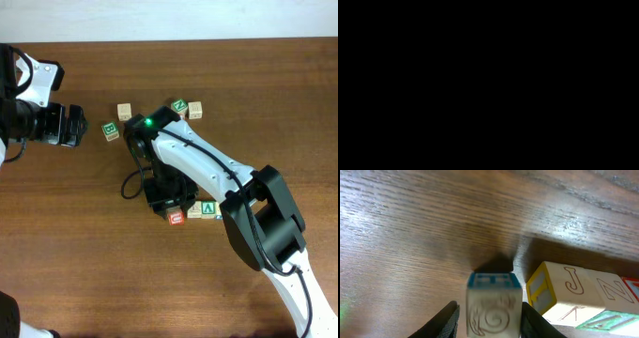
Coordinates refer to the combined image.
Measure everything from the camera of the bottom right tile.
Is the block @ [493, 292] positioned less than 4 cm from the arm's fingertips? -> yes
